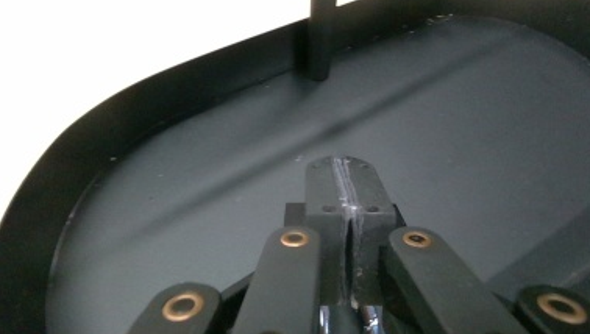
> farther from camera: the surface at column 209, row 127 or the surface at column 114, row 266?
the surface at column 209, row 127
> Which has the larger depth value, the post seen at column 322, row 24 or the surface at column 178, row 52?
the surface at column 178, row 52
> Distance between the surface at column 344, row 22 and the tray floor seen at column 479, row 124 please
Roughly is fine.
9 cm
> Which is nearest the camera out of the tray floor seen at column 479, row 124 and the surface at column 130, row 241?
the surface at column 130, row 241
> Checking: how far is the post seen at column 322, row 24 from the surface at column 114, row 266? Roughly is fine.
13 cm
